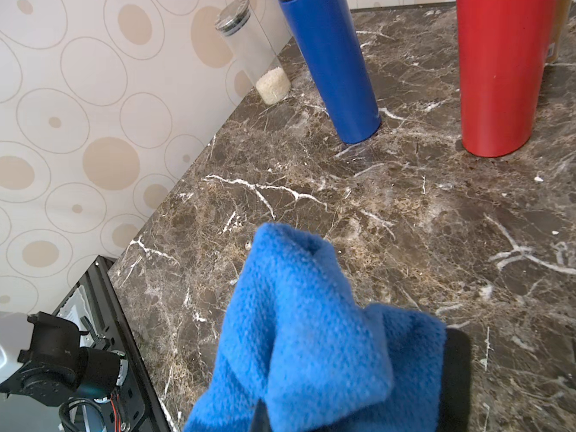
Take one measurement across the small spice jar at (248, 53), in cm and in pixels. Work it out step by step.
Actual size ≈ 6.1 cm
Edge pixels: (238, 59), (269, 44)
Size in the image = √((269 − 238)² + (59 − 44)²) = 34 px
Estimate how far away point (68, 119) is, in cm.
53.6
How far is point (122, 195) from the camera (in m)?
0.65
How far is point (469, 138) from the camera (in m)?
0.32
